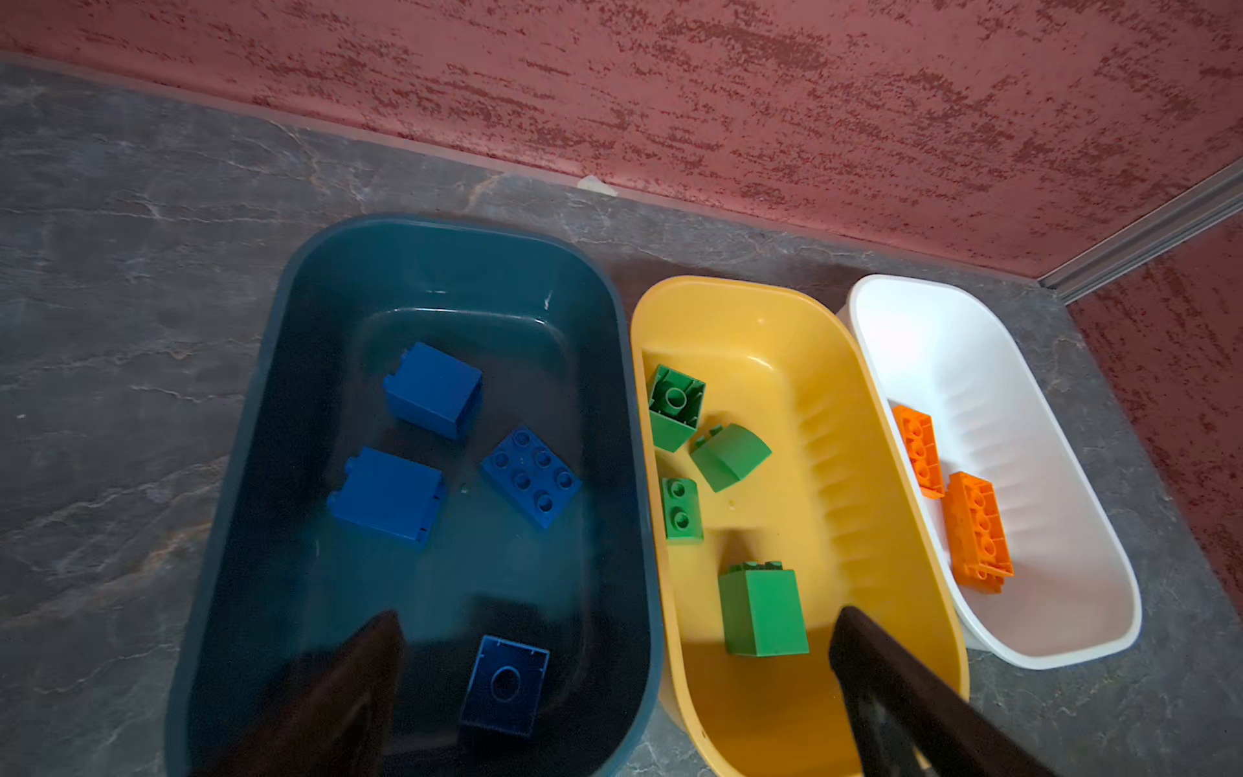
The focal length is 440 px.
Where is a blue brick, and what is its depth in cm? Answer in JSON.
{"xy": [524, 467], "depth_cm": 23.8}
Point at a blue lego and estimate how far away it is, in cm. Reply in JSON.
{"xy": [507, 678], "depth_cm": 19.8}
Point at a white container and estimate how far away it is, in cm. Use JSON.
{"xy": [947, 365], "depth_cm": 38.7}
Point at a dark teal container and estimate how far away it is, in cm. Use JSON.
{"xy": [502, 298], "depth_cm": 28.2}
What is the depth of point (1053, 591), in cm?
30.7
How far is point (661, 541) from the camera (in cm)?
19.8
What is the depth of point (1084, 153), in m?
0.413
